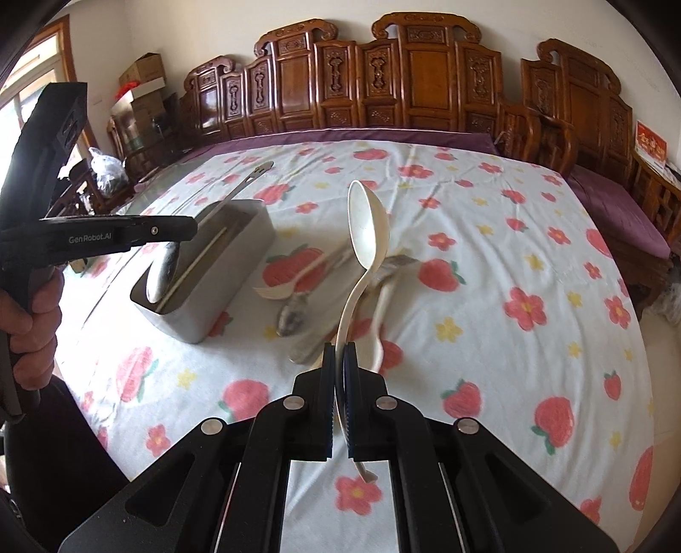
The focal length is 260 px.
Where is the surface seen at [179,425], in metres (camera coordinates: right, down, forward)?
(-0.155, 0.134, 0.193)

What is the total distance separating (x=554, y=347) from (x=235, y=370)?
320mm

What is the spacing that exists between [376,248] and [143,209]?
794 mm

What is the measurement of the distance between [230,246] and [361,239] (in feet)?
0.586

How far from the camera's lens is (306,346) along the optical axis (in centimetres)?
24.1

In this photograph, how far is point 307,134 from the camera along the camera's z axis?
44.45 inches

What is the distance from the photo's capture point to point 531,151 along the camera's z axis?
50.0cm

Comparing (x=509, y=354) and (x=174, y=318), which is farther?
(x=174, y=318)

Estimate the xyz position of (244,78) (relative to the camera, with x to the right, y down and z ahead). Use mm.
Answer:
(-577, -1276, 1141)

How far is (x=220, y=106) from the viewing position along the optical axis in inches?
51.27

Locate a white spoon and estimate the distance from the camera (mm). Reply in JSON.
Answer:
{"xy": [366, 225], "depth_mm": 153}

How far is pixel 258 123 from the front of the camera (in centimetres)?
130.2

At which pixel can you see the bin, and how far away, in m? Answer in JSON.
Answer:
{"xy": [238, 272], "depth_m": 0.299}

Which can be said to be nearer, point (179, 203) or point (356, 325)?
point (356, 325)

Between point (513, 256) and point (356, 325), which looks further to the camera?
point (513, 256)

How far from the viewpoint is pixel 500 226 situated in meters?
0.321

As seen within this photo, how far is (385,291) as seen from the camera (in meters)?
0.272

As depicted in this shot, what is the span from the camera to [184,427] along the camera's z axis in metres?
0.192

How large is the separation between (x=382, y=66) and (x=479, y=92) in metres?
0.471
